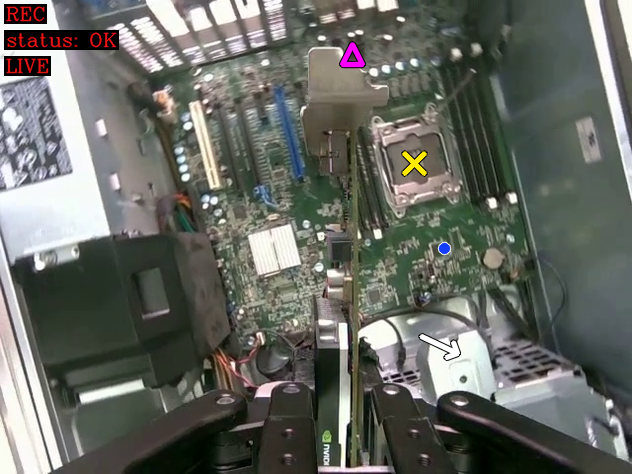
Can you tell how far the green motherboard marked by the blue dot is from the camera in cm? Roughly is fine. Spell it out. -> thirty-nine centimetres
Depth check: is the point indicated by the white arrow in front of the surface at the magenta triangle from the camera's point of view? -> yes
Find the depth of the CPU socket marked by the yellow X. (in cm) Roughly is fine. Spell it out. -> thirty-eight centimetres
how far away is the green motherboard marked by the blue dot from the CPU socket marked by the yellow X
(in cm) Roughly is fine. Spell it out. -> nine centimetres
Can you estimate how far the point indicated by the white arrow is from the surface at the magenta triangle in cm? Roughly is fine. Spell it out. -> twenty-nine centimetres
